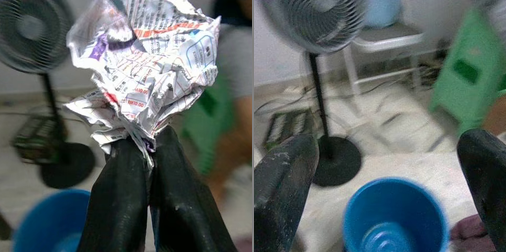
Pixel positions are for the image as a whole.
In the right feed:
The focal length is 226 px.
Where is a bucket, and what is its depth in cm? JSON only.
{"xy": [392, 229], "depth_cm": 79.3}
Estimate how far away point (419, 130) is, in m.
1.15
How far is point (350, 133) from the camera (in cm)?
111.7
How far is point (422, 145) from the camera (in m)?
1.08
